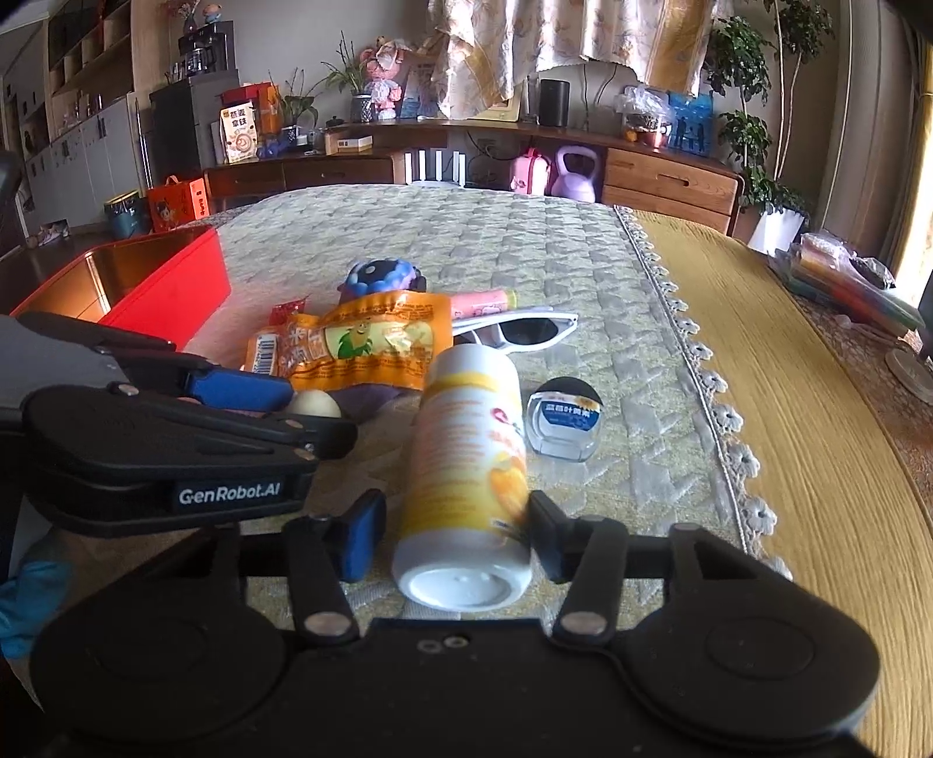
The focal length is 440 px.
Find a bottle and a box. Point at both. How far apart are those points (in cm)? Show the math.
Bottle: pixel (461, 554), depth: about 10.9 cm
Box: pixel (176, 203), depth: about 184.8 cm
Difference across the image: about 190.3 cm
Depth difference = 184.8 - 10.9 = 173.9 cm
Total distance = sqrt(difference across the image^2 + depth difference^2) = sqrt(190.3^2 + 173.9^2) = 257.8 cm
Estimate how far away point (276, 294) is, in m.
0.33
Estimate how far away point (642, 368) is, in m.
0.26
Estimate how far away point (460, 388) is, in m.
0.17
